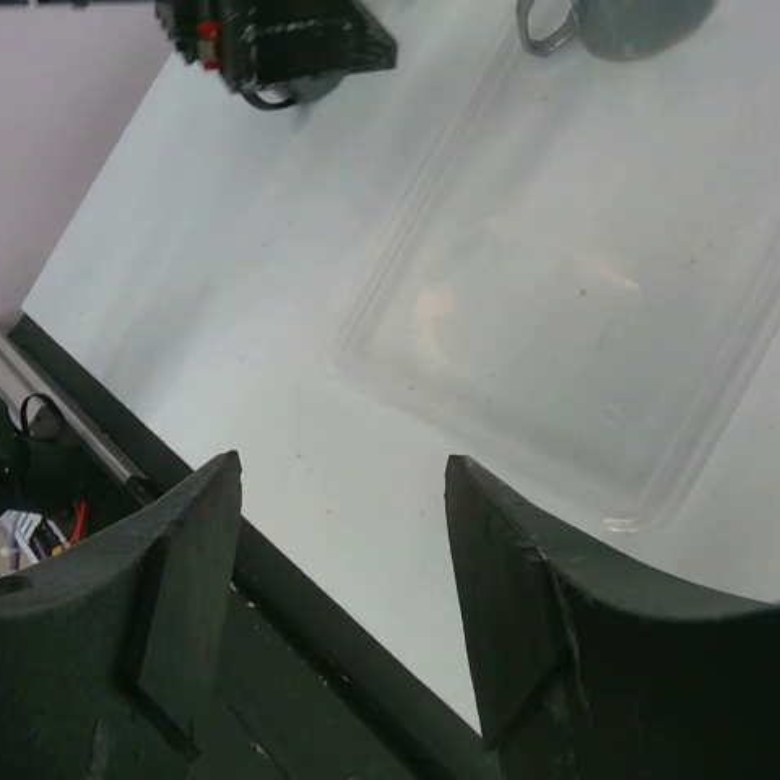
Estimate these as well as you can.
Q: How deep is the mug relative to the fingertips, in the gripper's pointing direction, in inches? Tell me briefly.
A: Around 13.4 inches forward.
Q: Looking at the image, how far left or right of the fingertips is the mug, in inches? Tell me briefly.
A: Should be 6.8 inches to the right.
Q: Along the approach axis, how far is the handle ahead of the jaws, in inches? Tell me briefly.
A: It's 15.5 inches.
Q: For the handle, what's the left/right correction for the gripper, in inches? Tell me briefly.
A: 6.1 inches to the right, more or less.
